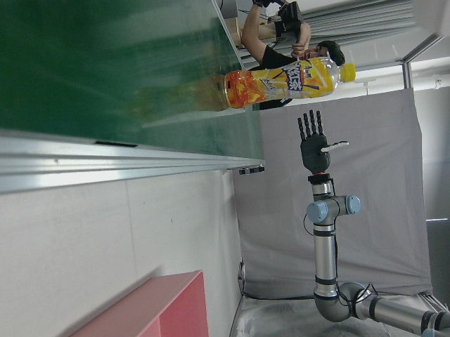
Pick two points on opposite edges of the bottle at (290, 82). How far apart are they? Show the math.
True span ≈ 5.8 cm
Endpoints: (287, 65), (293, 97)
Span in the image = √((293 − 287)² + (97 − 65)²) = 33 px
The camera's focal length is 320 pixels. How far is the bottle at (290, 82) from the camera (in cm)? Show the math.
Distance = focal length × true span / span in the image = 320 × 5.8 / 33 = 56.2 cm
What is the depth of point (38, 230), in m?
0.377
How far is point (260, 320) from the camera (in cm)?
141.1
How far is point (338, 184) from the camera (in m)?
1.656
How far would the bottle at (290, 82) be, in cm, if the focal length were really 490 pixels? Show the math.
Distance = focal length × true span / span in the image = 490 × 5.8 / 33 = 86.1 cm
